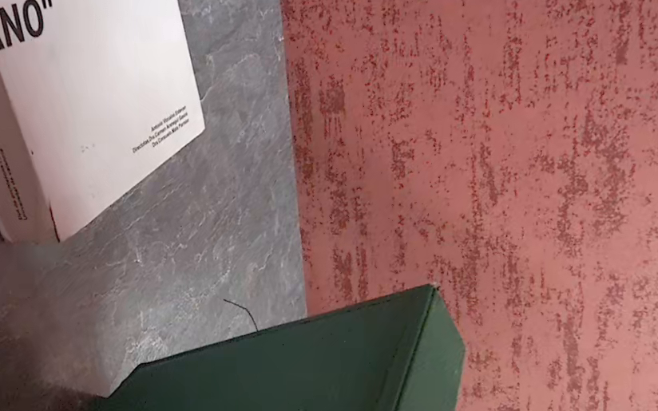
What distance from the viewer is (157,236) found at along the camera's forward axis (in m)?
0.39

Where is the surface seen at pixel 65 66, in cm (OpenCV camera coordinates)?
(-12.7, -6.5, 24.5)

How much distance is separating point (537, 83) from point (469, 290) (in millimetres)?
224

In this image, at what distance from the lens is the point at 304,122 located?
722mm

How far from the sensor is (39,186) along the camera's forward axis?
8.95 inches

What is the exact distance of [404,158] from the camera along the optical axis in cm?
70.0

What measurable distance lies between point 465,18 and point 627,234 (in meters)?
0.26

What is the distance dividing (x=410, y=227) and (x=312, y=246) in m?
0.13

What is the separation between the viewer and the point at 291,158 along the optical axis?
652 mm

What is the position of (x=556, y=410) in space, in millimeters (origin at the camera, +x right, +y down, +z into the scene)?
(250, 230, 730)

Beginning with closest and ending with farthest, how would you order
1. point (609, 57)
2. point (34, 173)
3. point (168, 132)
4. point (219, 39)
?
point (34, 173) → point (168, 132) → point (219, 39) → point (609, 57)

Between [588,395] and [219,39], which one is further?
[588,395]

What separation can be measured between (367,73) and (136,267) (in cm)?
40.8

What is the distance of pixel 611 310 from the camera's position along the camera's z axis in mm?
687

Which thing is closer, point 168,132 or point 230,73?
point 168,132

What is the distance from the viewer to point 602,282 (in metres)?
0.68

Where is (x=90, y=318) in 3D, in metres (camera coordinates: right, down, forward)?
(-0.150, 0.067, 0.314)

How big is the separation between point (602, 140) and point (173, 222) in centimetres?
44.6

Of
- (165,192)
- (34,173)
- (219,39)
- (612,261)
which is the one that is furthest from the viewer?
(612,261)

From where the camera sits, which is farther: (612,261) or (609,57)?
(612,261)

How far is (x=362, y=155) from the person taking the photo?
0.71 m

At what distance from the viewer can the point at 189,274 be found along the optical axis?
0.43m

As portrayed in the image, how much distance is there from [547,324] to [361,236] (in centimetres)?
21.9
